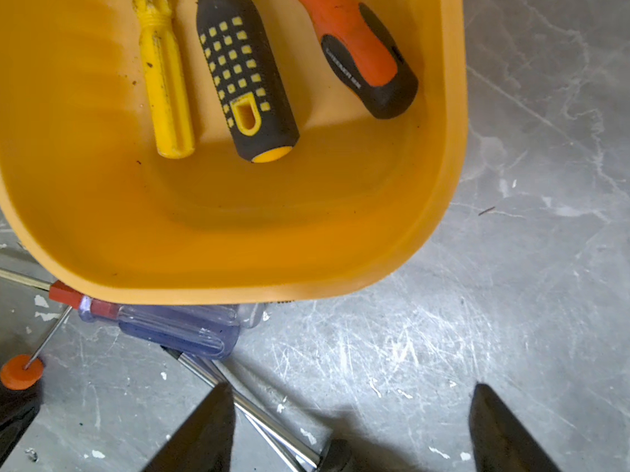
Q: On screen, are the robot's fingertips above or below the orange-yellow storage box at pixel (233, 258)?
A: below
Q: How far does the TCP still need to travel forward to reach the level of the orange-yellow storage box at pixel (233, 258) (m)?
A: 0.058m
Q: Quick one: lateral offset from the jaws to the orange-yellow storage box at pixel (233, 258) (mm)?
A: left by 43mm
